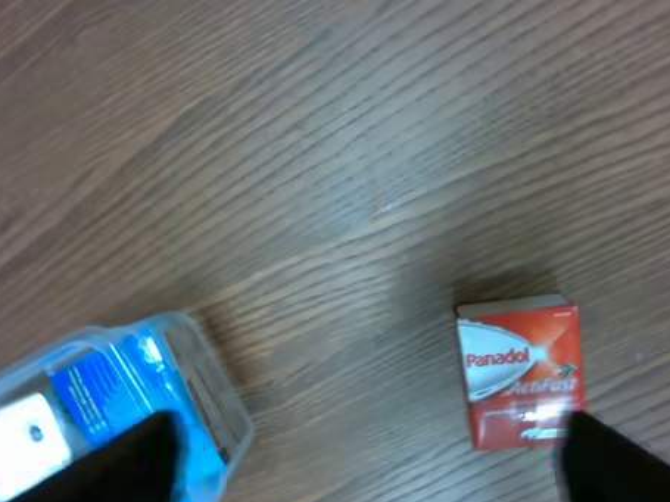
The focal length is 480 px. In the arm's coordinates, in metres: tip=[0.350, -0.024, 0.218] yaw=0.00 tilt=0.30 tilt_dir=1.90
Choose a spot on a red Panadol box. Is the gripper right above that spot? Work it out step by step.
Red Panadol box: pixel (520, 373)
Going straight down, the gripper lands at: (398, 265)
Error right in the picture ≈ 0.075 m
Error up in the picture ≈ -0.058 m
Picture right, in the arm's axes = (cos(yaw), sin(yaw)) = (cos(0.00), sin(0.00)) = (1.000, 0.000)
Picture up, in the arm's axes = (-sin(yaw), cos(yaw)) = (0.000, 1.000)
Move = error right · picture right + error up · picture up = 0.075 · (1.000, 0.000) + (-0.058) · (0.000, 1.000) = (0.075, -0.058) m
Target = tip + move = (0.350, -0.024) + (0.075, -0.058) = (0.425, -0.082) m
Distance to move = √(0.075² + (-0.058)²) = 0.095 m
Lined up (within 0.02 m)? 0.095 ≥ 0.02, so no
